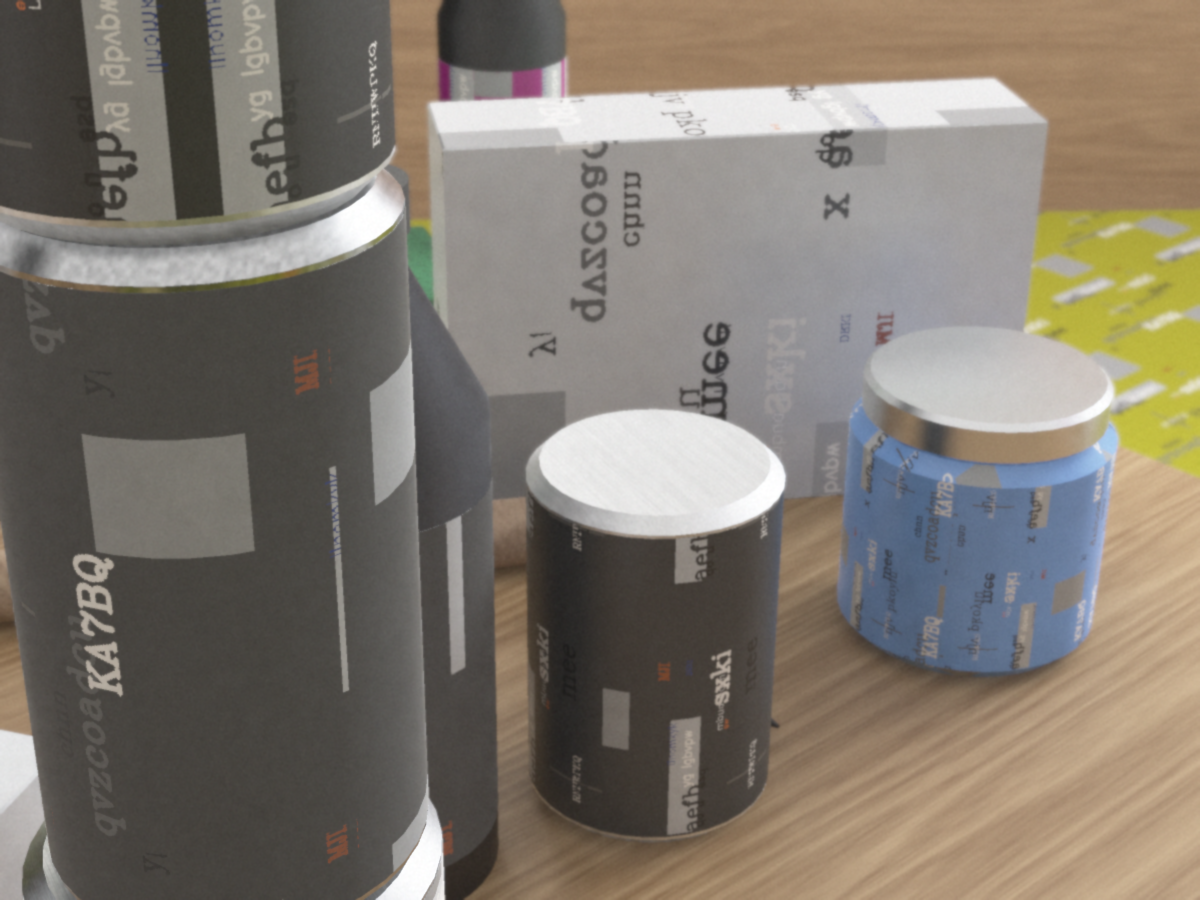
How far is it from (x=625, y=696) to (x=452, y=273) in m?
0.210

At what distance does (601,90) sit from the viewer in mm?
3593

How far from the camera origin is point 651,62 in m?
3.575

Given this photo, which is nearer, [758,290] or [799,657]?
[799,657]

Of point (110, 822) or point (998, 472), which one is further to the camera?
point (998, 472)

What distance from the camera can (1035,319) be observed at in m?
3.280

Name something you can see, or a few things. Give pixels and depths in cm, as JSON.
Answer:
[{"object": "can", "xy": [651, 621], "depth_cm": 53.8}, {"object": "jar", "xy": [976, 500], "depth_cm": 62.1}]

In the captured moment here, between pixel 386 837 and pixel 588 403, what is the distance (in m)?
0.417

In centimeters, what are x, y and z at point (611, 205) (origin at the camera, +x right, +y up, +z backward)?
(0.4, 8.7, -70.0)

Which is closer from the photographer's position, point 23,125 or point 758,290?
point 23,125

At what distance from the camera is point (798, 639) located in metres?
0.678

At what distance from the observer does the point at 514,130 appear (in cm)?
69.9

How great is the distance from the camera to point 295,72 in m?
0.262

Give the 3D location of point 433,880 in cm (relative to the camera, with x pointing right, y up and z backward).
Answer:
(-2.9, -7.6, -34.4)

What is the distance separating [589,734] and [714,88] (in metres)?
3.141

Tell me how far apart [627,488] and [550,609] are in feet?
0.139

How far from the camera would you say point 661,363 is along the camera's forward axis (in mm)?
732

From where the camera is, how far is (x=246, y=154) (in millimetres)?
263
